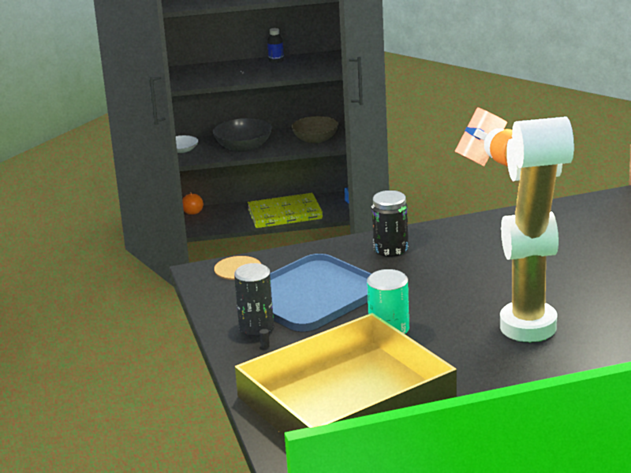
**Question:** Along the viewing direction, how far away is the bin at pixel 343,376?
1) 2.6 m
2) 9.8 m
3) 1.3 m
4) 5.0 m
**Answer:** 1) 2.6 m

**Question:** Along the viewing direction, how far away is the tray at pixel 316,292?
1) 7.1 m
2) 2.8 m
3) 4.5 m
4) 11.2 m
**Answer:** 2) 2.8 m

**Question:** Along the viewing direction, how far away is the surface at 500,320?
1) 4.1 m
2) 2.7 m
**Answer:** 2) 2.7 m

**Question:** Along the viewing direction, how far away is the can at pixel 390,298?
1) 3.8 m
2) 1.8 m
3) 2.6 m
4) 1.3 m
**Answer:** 3) 2.6 m

